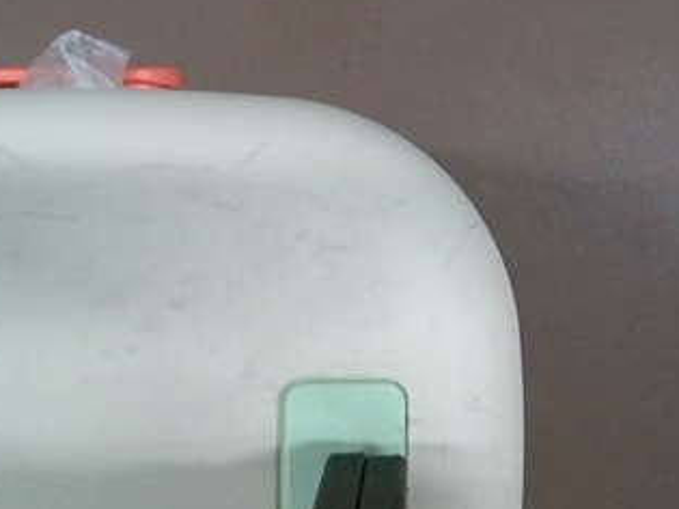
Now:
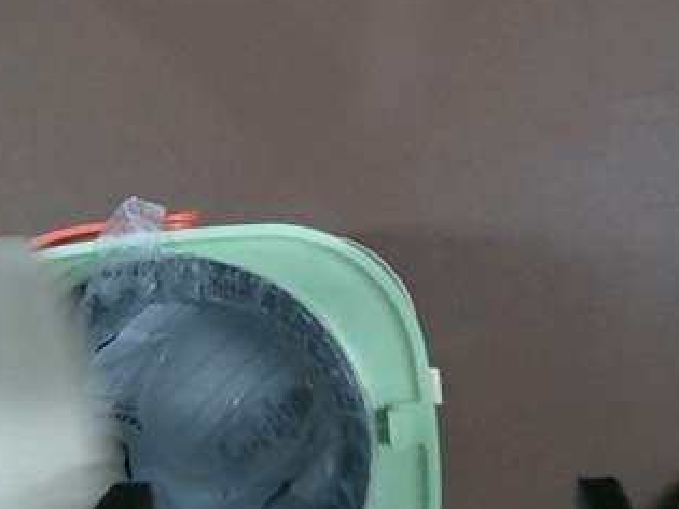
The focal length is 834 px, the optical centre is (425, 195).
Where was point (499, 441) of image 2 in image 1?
[546, 447]
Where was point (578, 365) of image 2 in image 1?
[663, 360]
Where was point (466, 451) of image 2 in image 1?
hidden
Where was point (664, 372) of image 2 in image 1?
out of view
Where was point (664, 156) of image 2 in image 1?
out of view
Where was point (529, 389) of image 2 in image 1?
[594, 384]
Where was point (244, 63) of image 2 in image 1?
out of view
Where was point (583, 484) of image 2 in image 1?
on the gripper
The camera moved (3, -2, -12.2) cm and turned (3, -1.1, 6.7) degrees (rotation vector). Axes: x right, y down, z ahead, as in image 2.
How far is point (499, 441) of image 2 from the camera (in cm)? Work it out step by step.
In image 1: (546, 447)
Lens distortion: small
Without the rotation = (546, 447) rotated by (-3, 1.1, -6.7) degrees = (596, 479)
Shift in x = 596 - 499 = 97 px
Pixels from centre = 596 - 425 = 171 px
Depth = (focal length · move right - pixels from centre · move ahead) / shift = (834 · 3 - 171 · (-12.2)) / 97 = (2502 - (-2086.2)) / 97 = 4588.2 / 97 = 47.3 cm
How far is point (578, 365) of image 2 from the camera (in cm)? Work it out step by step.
In image 1: (663, 360)
Lens distortion: small
Without the rotation = (663, 360) rotated by (-3, 1.1, -6.7) degrees = (704, 376)
Shift in x = 704 - 578 = 126 px
Pixels from centre = 704 - 425 = 279 px
Depth = (focal length · move right - pixels from centre · move ahead) / shift = (834 · 3 - 279 · (-12.2)) / 126 = (2502 - (-3403.8)) / 126 = 5905.8 / 126 = 46.9 cm
